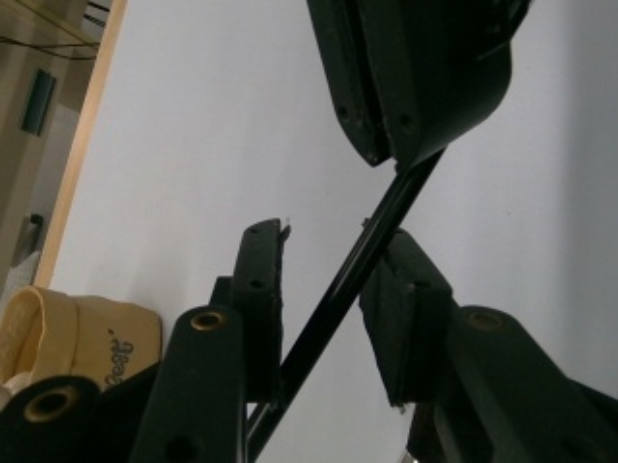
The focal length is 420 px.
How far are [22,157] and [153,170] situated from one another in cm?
125.0

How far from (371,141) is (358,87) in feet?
0.035

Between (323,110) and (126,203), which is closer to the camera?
(323,110)

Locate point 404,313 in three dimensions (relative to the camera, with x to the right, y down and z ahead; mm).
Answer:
(16, 14, 73)

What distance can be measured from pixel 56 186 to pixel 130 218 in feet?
6.632

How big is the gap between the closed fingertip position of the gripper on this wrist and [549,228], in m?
0.095

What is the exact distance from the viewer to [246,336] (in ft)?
0.242

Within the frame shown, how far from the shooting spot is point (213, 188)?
275mm

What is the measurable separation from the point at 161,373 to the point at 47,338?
0.190m

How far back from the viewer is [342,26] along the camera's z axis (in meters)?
0.071

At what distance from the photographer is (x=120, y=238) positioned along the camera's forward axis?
1.078 ft

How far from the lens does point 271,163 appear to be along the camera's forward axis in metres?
0.249

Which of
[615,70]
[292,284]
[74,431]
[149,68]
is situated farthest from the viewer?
[149,68]

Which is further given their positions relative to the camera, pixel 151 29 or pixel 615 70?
pixel 151 29

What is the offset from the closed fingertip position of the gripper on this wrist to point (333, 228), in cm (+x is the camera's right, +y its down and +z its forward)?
(1.0, -0.8, 9.8)

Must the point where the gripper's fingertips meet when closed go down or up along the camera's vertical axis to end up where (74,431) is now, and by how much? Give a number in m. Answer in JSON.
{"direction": "down", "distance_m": 0.019}

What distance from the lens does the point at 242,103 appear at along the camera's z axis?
280 mm

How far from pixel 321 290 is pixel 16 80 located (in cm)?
148.8

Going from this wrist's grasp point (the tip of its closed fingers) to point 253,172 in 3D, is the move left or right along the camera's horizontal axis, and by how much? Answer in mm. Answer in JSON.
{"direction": "left", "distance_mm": 36}

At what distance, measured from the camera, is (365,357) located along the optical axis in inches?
7.23

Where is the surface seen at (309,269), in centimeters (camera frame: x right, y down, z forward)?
(0.0, 1.9, 21.3)

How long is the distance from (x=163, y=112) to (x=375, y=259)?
314 millimetres

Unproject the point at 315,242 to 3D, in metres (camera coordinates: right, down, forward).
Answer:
(0.003, 0.005, 0.215)

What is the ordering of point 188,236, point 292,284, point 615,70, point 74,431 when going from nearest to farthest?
point 74,431 < point 615,70 < point 292,284 < point 188,236

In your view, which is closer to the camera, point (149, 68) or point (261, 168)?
point (261, 168)

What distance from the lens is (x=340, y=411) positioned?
0.184 m

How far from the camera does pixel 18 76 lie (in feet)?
4.111
